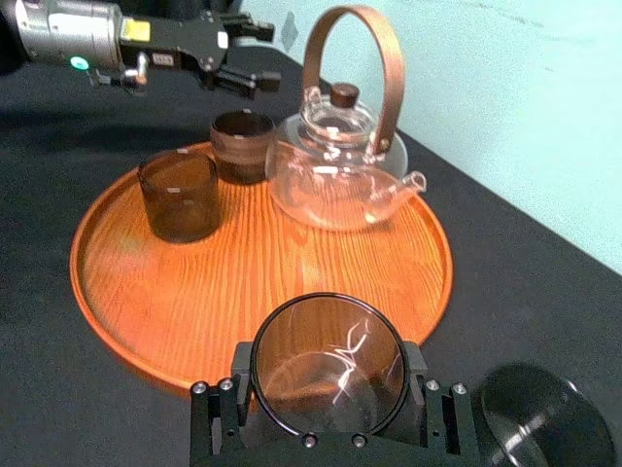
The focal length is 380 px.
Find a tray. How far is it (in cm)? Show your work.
Position in the image: (244, 293)
Edges: (71, 271), (446, 304)
Apparent size = √((446 − 71)² + (304 − 271)²) = 376 px
Actual size ≈ 28.7 cm
Depth = focal length × actual size ÷ apparent size = 380 × 28.7 ÷ 376 = 29.0 cm
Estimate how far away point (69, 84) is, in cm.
60.0
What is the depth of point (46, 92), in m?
0.57
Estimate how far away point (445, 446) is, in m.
0.14
